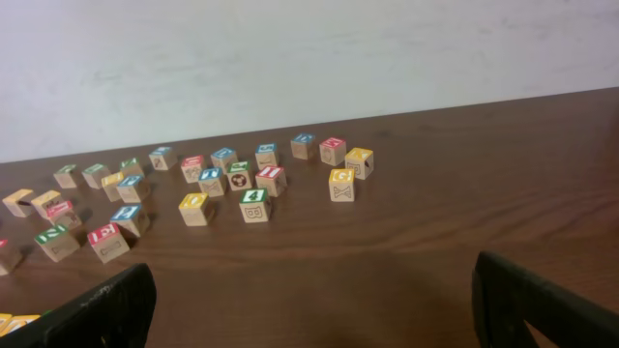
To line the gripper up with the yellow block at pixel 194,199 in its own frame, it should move 142 millimeters to the left and 124 millimeters down.
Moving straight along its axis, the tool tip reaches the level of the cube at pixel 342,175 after 286 millimeters.
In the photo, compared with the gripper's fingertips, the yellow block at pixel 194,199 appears higher.
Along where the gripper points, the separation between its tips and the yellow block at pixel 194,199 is 272 millimeters.
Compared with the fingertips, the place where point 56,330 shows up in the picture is lower.
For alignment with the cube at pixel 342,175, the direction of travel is right.
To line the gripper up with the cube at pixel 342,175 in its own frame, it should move 44 millimeters to the right and 96 millimeters down.
